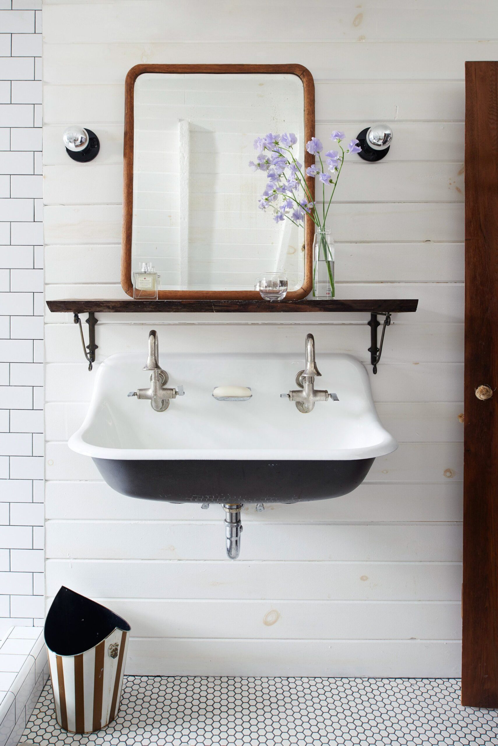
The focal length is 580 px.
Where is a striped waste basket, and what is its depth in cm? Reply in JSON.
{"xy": [85, 660], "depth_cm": 194.4}
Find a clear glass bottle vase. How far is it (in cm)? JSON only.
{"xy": [323, 265], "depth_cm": 210.8}
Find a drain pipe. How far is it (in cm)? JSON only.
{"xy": [232, 529], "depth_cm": 202.3}
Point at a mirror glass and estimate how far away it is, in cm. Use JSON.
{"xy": [211, 179], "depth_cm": 216.6}
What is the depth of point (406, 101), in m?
2.180
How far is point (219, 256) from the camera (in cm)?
217.0
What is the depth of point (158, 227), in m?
2.165
